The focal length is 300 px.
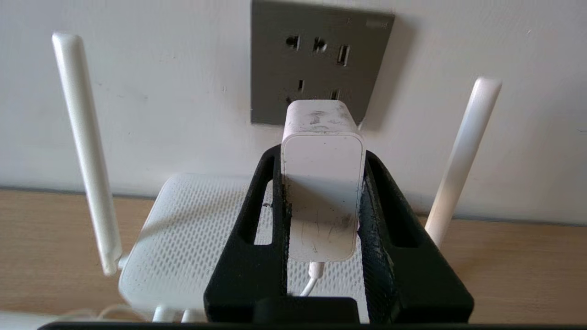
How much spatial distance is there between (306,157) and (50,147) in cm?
27.3

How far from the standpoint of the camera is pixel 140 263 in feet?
0.72

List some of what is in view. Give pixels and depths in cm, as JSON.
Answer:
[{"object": "wall socket", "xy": [317, 60], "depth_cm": 20.7}, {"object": "router", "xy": [193, 228], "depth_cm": 24.7}]

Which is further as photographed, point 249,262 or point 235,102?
point 235,102

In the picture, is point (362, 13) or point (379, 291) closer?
point (379, 291)

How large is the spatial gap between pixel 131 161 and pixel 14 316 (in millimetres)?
136

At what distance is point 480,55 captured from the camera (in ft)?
0.71

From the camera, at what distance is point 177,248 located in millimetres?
232

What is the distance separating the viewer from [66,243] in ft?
0.85

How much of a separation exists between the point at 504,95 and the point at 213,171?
0.842ft

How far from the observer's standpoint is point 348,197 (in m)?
0.11

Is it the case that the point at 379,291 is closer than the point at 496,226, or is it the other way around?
the point at 379,291

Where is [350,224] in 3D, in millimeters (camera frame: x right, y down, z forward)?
(23, 23, 120)

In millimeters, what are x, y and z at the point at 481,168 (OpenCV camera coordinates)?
(185, 0, 289)

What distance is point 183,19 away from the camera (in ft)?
0.65

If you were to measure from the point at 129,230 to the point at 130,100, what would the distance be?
117 mm

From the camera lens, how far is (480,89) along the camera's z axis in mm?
175

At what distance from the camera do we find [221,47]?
0.686 feet
